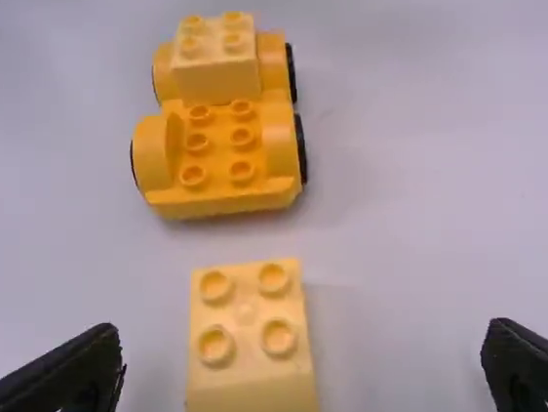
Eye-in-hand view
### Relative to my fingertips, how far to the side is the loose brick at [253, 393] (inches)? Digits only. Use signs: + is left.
+0.5

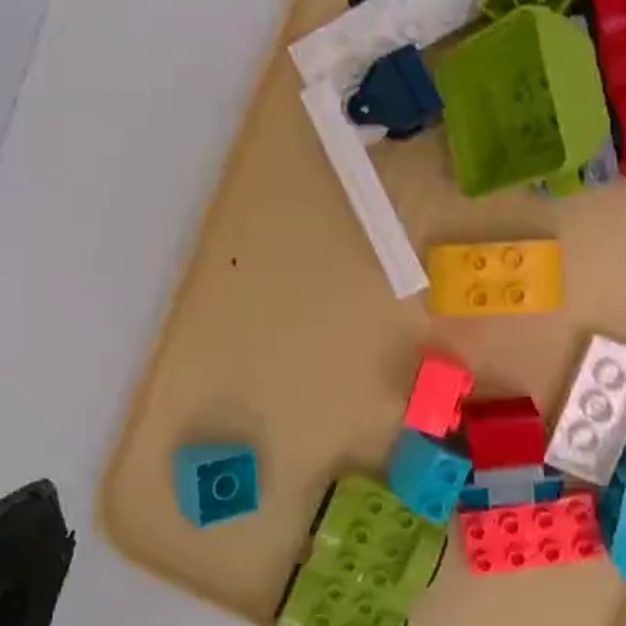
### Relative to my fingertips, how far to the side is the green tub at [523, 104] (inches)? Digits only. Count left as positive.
-2.3

